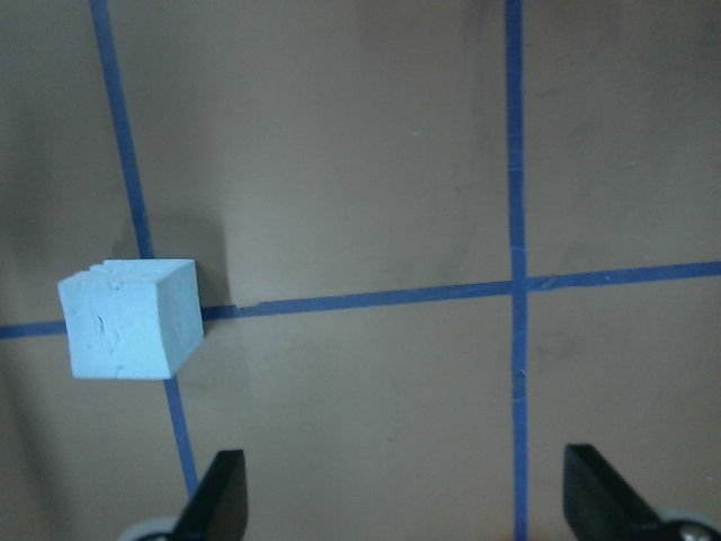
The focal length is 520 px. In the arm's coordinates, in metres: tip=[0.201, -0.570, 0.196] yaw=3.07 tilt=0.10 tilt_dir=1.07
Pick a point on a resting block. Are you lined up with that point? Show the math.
Resting block: pixel (133, 324)
Going straight down, the gripper lands at: (392, 297)
Error right in the picture ~ -0.149 m
Error up in the picture ~ 0.002 m
Picture right, in the arm's axes = (cos(yaw), sin(yaw)) = (cos(3.07), sin(3.07)) = (-0.997, 0.072)
Picture up, in the arm's axes = (-sin(yaw), cos(yaw)) = (-0.072, -0.997)
Move = error right * picture right + error up * picture up = -0.149 * (-0.997, 0.072) + 0.002 * (-0.072, -0.997) = (0.148, -0.013) m
Target = tip + move = (0.201, -0.570) + (0.148, -0.013) = (0.349, -0.583) m
Length of the move = sqrt(0.148**2 + (-0.013)**2) = 0.149 m
Lined up (within 0.02 m)? 0.149 >= 0.02, so no
